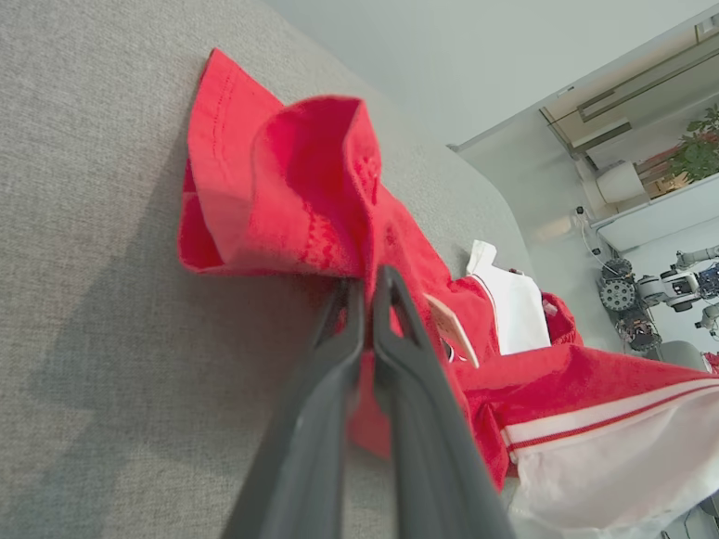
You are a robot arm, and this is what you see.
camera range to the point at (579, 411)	24.9 centimetres
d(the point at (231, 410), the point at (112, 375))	5.1 centimetres
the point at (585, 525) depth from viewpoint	21.5 centimetres
